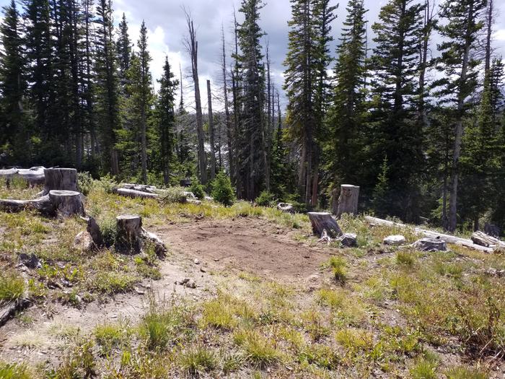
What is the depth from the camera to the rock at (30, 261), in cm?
451.2
